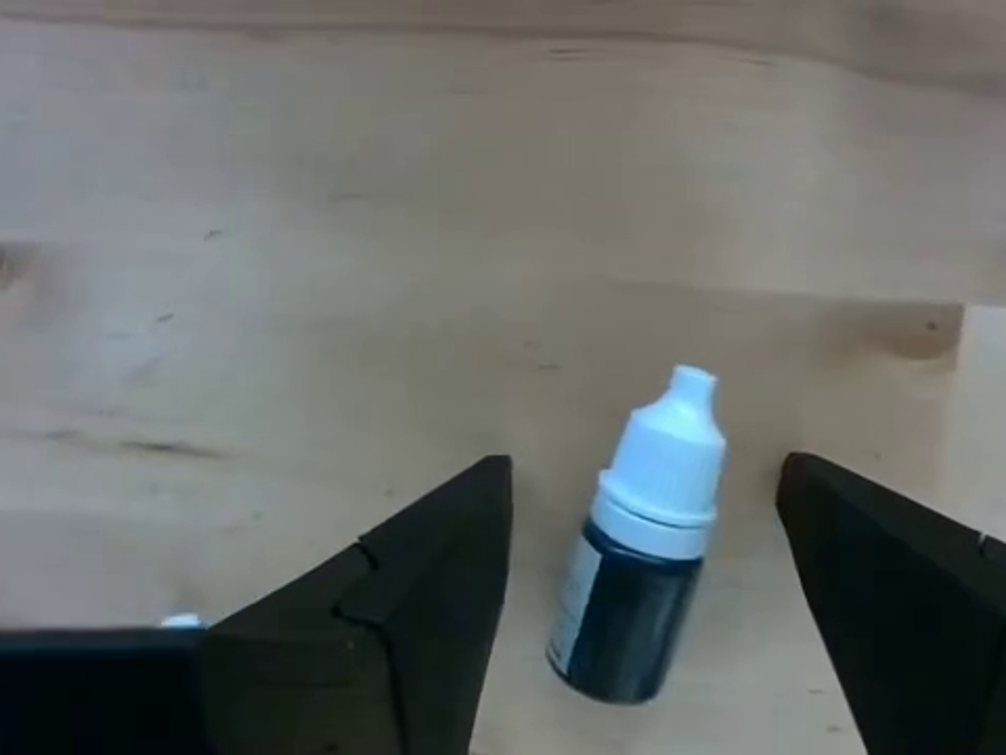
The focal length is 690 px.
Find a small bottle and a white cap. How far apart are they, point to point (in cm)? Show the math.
Small bottle: at (627, 596), depth ≈ 9.4 cm
White cap: at (659, 481), depth ≈ 9.2 cm
Difference in the image plane ≈ 1.7 cm
Depth difference = 9.4 - 9.2 = 0.2 cm
Distance = √(difference in the image plane² + depth difference²) = √(1.7² + 0.2²) = 1.7 cm
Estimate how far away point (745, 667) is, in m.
0.11
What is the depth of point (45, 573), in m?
0.11
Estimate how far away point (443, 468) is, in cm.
10.4
